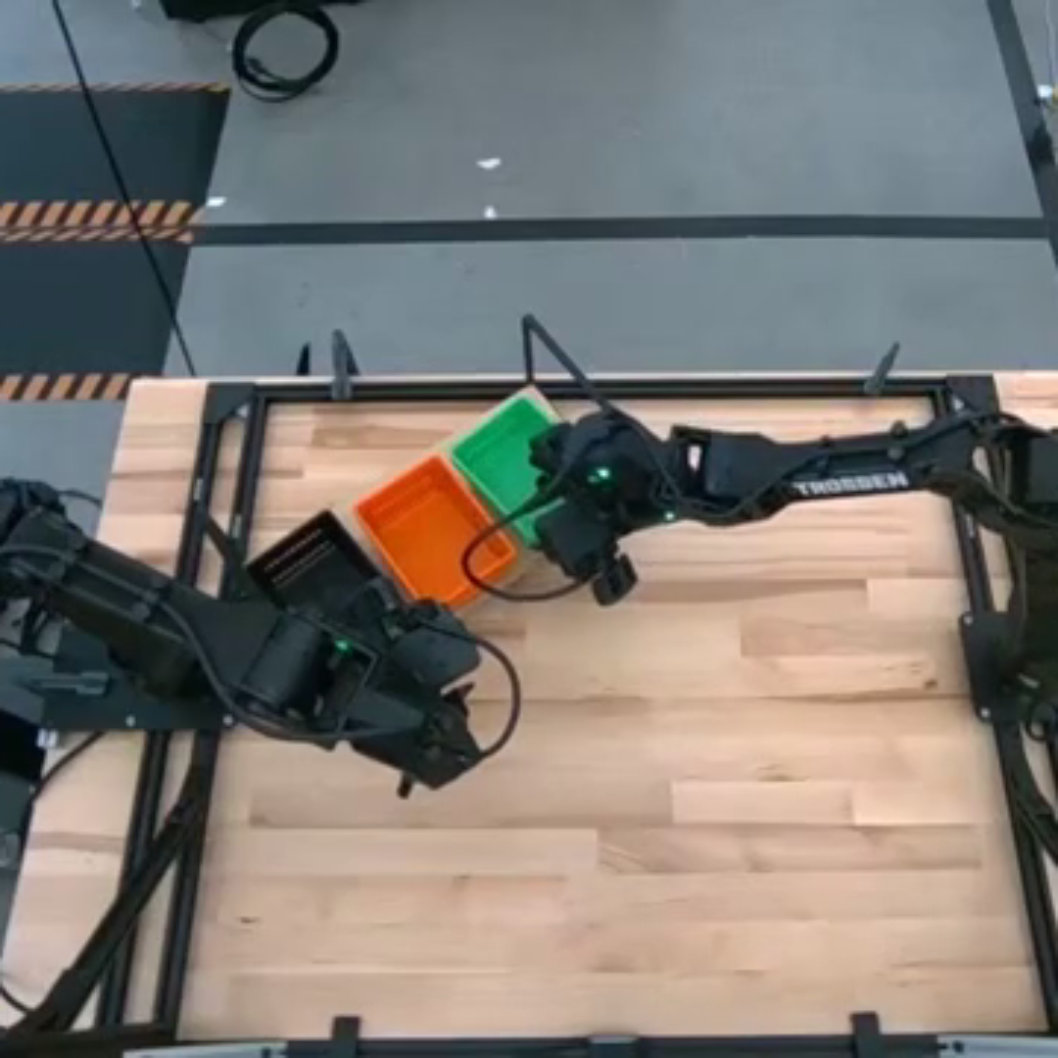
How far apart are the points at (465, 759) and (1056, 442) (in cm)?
52.6
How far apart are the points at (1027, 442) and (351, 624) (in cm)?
57.2
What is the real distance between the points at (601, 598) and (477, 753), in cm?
21.7
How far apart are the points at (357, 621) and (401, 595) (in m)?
0.044
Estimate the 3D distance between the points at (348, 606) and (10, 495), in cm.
26.6
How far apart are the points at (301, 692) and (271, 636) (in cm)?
4.3
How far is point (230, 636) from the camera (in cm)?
63.3
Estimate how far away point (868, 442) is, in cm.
74.2
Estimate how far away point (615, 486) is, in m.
0.820
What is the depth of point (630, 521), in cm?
87.1
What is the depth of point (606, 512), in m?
0.878
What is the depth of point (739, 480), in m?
0.782
